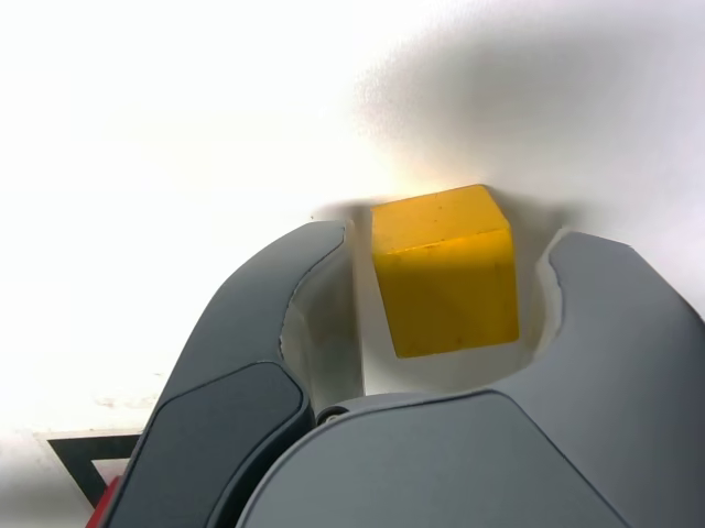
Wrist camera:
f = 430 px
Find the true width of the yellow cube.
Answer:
approx. 3.8 centimetres
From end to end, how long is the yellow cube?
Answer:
approx. 5.4 centimetres
